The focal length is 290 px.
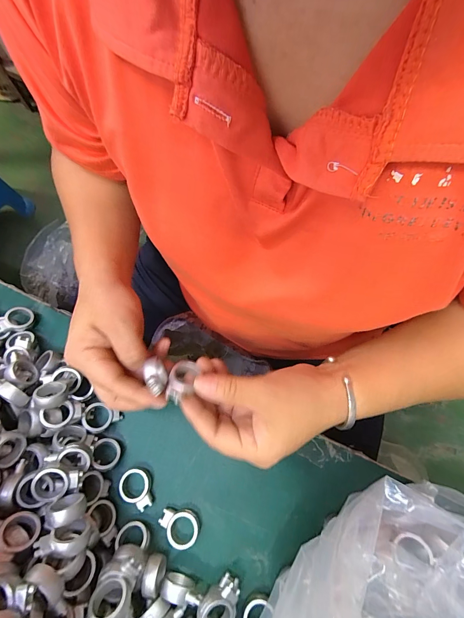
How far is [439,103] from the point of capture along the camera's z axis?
0.103m

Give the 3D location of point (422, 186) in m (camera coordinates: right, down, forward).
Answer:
(0.083, -0.053, 0.128)

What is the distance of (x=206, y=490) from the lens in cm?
26.0

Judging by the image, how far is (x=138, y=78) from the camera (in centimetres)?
16.1

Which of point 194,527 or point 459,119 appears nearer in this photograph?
point 459,119

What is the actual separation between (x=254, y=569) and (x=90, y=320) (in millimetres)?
241

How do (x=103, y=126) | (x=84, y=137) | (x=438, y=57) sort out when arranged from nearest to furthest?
1. (x=438, y=57)
2. (x=103, y=126)
3. (x=84, y=137)

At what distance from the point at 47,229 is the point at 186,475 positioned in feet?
3.468

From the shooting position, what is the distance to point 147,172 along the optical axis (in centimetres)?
20.5

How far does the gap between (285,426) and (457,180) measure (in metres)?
0.170

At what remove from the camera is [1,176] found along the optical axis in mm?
1088

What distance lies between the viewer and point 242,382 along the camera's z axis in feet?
0.710

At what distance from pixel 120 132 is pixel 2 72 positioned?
4.935 ft

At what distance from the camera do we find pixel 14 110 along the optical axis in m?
1.327

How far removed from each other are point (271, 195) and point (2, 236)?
127.6cm

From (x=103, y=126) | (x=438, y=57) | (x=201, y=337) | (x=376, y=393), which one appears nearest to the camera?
(x=438, y=57)

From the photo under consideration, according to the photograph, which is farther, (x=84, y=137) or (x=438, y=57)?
(x=84, y=137)

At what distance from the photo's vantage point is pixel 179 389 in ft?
0.726

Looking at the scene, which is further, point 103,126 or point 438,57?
point 103,126

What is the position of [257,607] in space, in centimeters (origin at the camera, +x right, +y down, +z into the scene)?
(1.9, 22.7, 22.3)

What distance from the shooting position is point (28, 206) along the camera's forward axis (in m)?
1.177

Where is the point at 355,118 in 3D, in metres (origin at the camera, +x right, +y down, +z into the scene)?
(0.049, -0.075, 0.115)

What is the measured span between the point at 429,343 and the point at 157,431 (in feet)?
0.817
